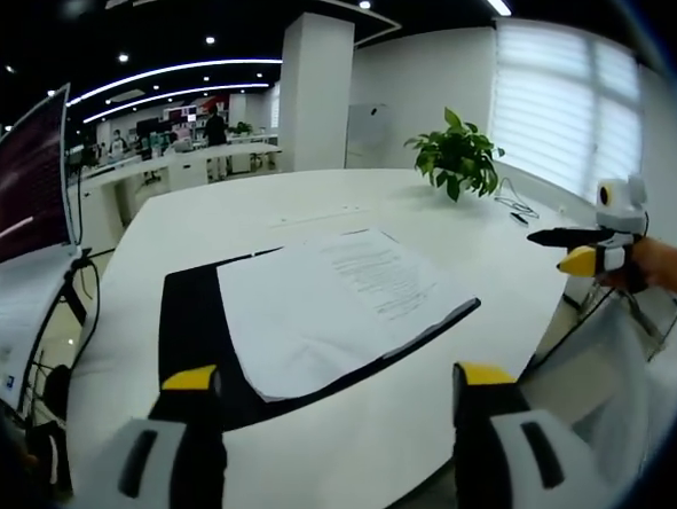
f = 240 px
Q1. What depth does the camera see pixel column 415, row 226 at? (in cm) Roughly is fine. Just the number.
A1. 64

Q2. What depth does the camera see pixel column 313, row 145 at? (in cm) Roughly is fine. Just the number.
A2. 276

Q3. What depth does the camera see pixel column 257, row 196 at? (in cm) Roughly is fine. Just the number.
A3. 79

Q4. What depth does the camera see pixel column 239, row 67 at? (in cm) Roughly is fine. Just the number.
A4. 441

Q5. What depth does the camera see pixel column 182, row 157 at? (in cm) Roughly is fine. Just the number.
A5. 197

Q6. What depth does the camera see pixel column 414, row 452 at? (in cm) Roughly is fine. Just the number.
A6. 17

